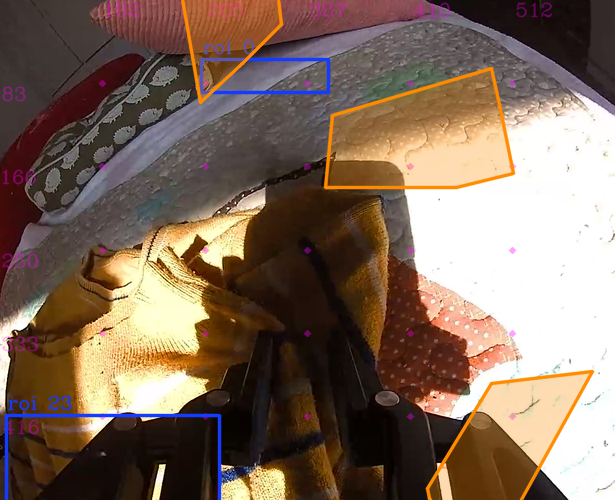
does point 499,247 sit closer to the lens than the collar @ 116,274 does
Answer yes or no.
yes
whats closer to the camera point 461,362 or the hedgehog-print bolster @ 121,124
point 461,362
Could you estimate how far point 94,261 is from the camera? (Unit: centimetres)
24.7cm
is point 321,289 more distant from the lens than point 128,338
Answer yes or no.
no
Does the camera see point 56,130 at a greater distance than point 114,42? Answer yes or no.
no
